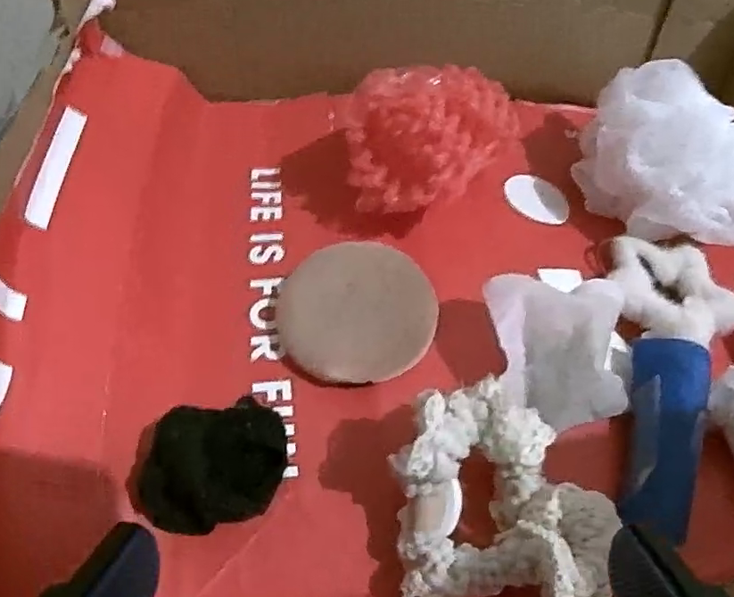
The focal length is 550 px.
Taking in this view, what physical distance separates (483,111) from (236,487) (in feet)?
0.50

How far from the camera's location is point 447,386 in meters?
0.18

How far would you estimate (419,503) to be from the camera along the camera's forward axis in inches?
5.33

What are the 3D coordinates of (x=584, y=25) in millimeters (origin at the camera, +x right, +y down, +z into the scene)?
(110, -146, 244)

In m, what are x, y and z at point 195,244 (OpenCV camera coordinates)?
(-0.066, -0.022, 0.204)

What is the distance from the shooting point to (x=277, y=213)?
0.22 meters

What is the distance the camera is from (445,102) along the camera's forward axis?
0.623ft

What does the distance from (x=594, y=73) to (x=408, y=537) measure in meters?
0.26

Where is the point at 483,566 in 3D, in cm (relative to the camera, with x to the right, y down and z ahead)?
(3.0, 6.9, 12.7)

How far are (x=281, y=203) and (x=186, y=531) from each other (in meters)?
0.14

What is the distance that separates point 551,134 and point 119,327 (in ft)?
0.74

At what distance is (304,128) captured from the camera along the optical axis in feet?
0.83

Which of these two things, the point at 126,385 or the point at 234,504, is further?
the point at 126,385

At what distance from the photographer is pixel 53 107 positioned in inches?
6.77

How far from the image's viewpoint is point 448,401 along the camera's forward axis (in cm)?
14.2

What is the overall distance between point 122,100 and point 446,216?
0.15 metres

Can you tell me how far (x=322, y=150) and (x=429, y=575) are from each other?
0.18 m

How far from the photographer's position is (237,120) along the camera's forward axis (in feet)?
0.84

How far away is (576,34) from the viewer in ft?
0.81

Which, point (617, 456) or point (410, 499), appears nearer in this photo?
point (410, 499)

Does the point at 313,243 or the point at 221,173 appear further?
the point at 221,173

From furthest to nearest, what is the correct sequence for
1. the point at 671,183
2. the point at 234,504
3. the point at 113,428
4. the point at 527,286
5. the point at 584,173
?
1. the point at 584,173
2. the point at 671,183
3. the point at 527,286
4. the point at 113,428
5. the point at 234,504

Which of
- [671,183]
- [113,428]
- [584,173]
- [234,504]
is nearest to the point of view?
[234,504]
